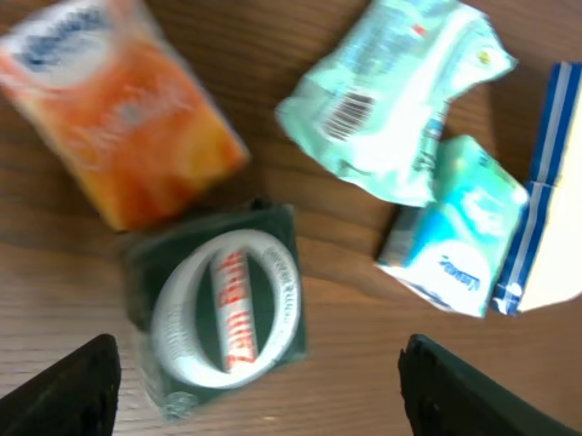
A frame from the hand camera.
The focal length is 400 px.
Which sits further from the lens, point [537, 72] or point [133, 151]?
point [537, 72]
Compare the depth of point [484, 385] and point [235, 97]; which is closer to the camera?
That would be point [484, 385].
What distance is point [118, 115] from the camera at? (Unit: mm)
Maybe 119 mm.
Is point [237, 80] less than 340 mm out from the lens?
Yes.
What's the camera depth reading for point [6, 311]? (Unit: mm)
Somewhere near 131 mm.
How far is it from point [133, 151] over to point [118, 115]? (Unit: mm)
approx 12 mm
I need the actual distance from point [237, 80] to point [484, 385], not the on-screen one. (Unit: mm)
My estimate is 145 mm.
